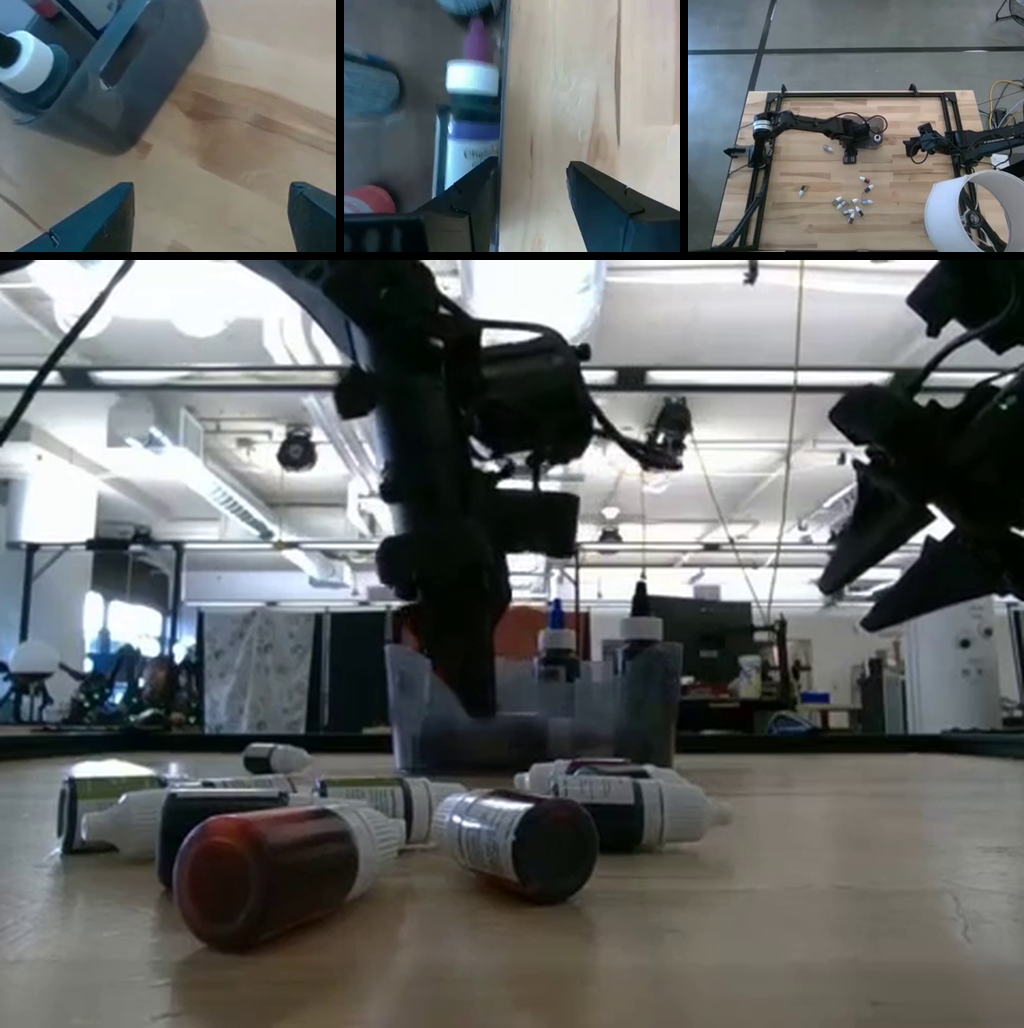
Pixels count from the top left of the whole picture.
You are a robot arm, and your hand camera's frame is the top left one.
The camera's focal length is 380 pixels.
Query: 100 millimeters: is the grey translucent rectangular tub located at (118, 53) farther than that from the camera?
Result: Yes
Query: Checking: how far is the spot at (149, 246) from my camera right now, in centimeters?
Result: I'd say 22.4 centimeters.
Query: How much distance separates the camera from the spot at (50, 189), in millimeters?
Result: Its depth is about 275 millimeters.
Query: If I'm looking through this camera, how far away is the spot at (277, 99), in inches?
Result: About 8.8 inches.
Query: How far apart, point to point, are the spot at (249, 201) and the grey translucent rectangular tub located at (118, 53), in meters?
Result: Estimated: 0.106 meters.
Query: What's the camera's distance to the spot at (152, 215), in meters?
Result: I'd say 0.231 meters.
